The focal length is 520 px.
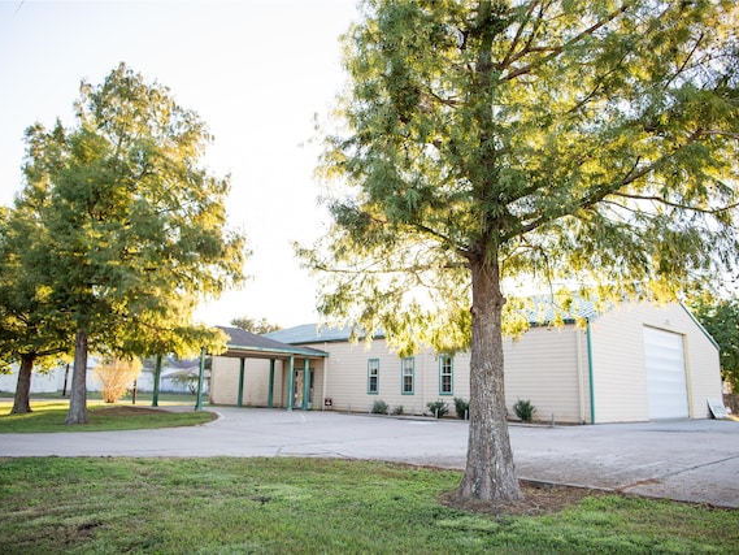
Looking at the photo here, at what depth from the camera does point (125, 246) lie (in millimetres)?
14125

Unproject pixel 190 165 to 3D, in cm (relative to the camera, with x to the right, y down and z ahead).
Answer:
(-565, -352, 1650)

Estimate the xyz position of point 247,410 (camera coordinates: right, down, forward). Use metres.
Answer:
(-5.95, 6.48, 25.45)

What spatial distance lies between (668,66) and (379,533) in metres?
5.37

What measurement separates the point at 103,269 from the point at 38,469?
8.03 metres

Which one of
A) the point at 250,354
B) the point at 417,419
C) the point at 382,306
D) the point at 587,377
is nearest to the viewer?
the point at 382,306

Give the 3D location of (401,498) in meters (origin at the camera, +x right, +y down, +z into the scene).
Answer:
(0.36, 2.42, 5.65)

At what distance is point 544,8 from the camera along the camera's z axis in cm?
611

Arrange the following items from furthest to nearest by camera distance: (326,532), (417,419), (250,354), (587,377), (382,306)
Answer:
(250,354) > (417,419) > (587,377) > (382,306) > (326,532)

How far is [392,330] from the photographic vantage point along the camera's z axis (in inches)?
302

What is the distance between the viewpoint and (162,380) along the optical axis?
55.5 meters

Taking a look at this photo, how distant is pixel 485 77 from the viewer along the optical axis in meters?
6.11

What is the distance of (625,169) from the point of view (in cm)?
516

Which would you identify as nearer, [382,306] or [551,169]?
[551,169]

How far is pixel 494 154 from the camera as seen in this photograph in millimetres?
5609

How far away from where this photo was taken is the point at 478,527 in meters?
4.65

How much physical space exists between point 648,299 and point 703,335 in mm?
22332

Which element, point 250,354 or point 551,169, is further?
point 250,354

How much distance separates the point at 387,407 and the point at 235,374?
12406 millimetres

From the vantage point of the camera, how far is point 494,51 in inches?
264

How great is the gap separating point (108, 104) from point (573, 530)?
17104mm

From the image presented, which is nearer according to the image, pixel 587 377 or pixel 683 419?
pixel 587 377

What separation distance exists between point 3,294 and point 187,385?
119 ft
